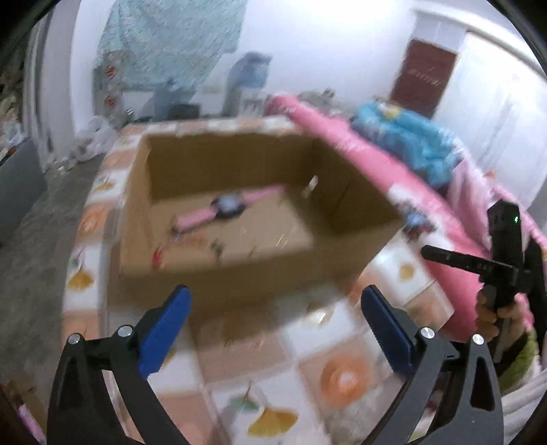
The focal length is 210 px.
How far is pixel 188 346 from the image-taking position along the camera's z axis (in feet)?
0.58

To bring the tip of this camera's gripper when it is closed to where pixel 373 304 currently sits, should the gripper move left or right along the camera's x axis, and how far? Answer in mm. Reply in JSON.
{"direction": "right", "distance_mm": 50}

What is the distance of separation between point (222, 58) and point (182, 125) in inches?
63.77

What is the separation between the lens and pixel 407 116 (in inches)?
27.32

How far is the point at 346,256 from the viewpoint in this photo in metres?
0.22

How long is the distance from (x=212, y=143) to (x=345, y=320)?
11.75 inches

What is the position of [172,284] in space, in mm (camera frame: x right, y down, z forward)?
(-70, 37, 131)

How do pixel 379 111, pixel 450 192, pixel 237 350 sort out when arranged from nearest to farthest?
pixel 237 350 < pixel 450 192 < pixel 379 111

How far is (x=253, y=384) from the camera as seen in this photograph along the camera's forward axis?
167 mm

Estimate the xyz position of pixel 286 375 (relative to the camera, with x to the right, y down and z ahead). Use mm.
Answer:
(13, 150, 181)

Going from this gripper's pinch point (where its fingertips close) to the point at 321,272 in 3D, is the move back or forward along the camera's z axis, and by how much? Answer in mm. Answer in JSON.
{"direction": "forward", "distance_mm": 95}

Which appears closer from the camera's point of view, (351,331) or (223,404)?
(223,404)

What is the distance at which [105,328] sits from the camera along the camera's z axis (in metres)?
0.15

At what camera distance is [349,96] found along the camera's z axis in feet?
7.11

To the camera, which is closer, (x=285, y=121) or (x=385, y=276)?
(x=385, y=276)

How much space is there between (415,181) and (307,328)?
2.029 feet

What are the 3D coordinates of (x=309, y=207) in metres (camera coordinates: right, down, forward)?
(0.064, -0.041, 0.372)

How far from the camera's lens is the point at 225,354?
183 mm

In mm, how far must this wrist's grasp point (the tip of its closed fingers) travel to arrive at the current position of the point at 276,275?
50

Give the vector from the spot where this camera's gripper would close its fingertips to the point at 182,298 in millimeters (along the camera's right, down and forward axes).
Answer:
(-47, 0, -34)

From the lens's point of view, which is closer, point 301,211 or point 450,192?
point 301,211

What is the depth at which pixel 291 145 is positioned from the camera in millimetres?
333

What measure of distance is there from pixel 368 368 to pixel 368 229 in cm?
19.4

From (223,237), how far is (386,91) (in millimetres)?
3306

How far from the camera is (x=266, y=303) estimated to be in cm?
23.5

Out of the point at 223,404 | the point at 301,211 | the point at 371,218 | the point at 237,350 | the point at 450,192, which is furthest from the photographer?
the point at 450,192

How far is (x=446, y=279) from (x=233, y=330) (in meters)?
0.41
